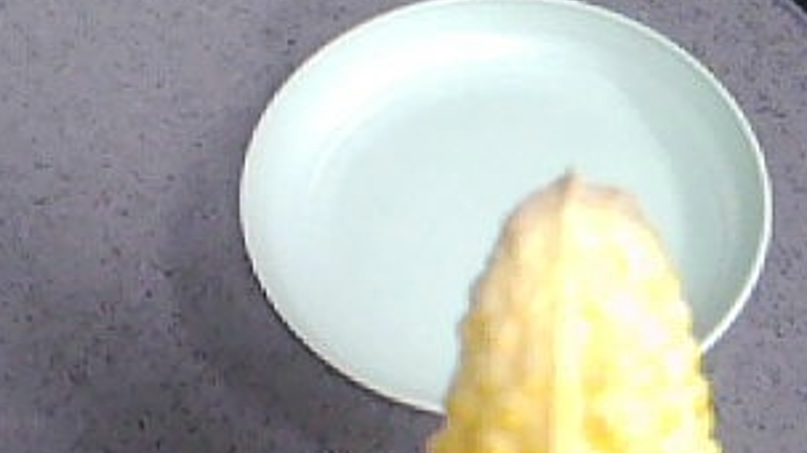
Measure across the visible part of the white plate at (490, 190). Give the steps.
Real size ≈ 19.5 cm
Endpoints: (248, 249), (750, 128)
Size in the image = √((750 - 248)² + (249 - 128)²) = 516 px
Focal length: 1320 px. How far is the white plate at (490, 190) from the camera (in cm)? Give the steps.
Distance = focal length · real size / size in the image = 1320 · 19.5 / 516 = 49.9 cm
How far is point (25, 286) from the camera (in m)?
0.488
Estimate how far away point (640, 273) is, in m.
0.118
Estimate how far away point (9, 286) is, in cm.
48.7
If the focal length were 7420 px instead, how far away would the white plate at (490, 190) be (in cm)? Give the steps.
Distance = focal length · real size / size in the image = 7420 · 19.5 / 516 = 280.4 cm
